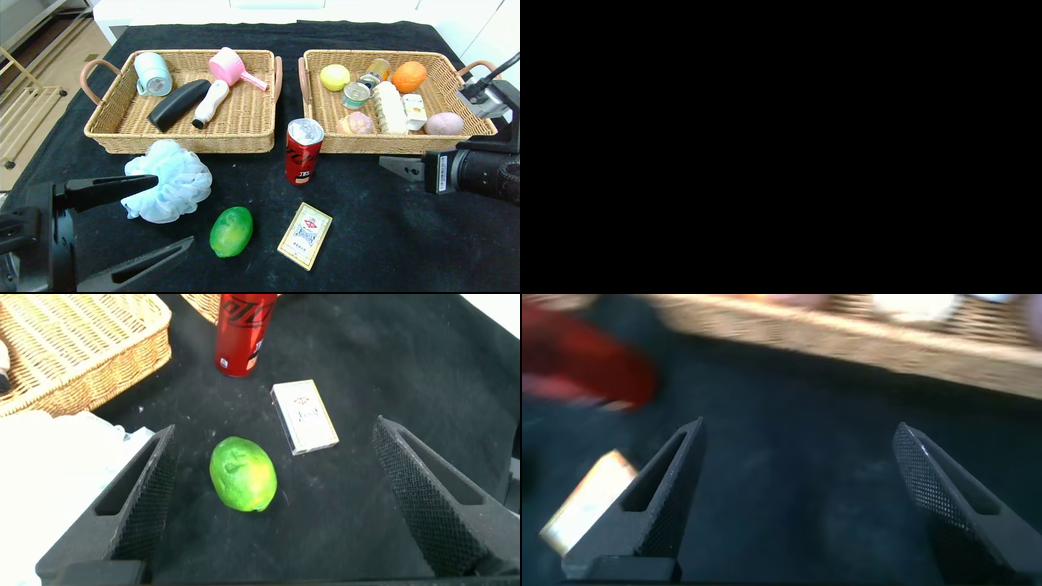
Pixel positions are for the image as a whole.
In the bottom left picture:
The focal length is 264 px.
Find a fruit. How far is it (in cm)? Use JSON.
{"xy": [243, 474], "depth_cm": 24.8}
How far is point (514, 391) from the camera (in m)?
0.497
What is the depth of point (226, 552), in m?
0.272
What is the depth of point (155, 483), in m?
0.092
